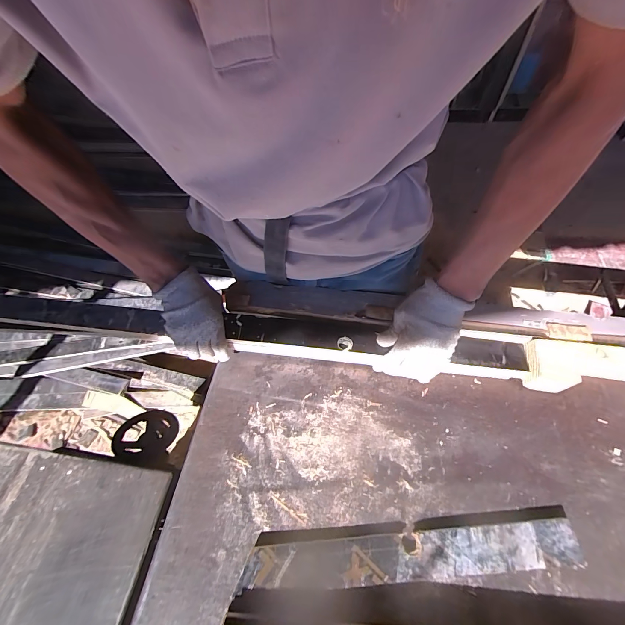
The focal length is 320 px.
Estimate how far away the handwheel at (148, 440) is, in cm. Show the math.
Endpoints: (112, 436), (177, 436)
Real size ≈ 12.4 cm
Size in pixels = 177 − 112 = 65 px
Depth = focal length × real size ÷ size in pixels = 320 × 12.4 ÷ 65 = 61.0 cm
